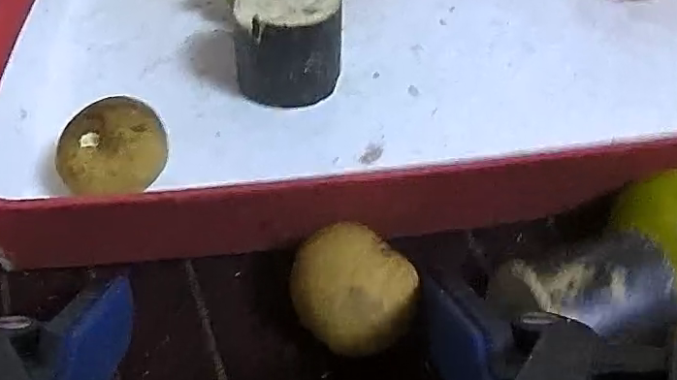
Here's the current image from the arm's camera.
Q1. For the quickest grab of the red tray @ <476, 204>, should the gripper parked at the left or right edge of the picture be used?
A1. right

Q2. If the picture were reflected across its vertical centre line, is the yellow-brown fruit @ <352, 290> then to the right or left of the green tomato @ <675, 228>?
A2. right

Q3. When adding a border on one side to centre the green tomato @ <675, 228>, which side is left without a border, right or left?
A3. left

